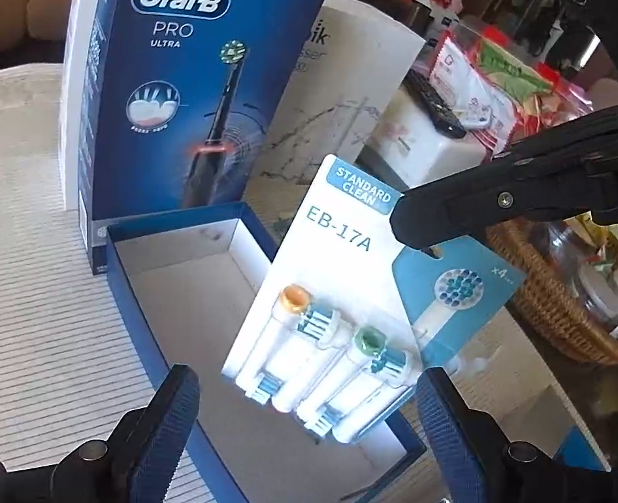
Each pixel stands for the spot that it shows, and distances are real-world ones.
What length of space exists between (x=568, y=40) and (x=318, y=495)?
347.3 centimetres

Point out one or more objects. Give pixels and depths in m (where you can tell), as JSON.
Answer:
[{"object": "open blue box", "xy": [187, 299], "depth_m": 0.275}, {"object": "wicker basket", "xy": [567, 286]}, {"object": "brush-head pack", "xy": [351, 305], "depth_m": 0.166}]

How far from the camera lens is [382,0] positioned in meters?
1.420

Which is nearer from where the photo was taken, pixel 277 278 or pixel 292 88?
pixel 277 278

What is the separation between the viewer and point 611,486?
0.059 m

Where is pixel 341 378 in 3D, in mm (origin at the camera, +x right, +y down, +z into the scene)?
(14, 57, 174)

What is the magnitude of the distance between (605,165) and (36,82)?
0.548 meters

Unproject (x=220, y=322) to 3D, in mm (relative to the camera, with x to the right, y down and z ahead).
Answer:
(-62, 49, 276)

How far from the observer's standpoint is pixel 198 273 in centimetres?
29.2

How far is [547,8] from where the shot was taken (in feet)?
7.418

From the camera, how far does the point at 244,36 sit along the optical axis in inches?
7.41

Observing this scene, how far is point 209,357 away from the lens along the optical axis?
0.254 m

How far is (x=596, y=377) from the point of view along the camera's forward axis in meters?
0.418

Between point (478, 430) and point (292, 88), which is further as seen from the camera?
point (292, 88)

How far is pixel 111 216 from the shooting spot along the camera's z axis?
0.765 feet

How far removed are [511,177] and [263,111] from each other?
0.564ft

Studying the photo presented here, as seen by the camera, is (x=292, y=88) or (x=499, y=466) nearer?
(x=499, y=466)

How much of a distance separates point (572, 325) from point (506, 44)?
0.543m
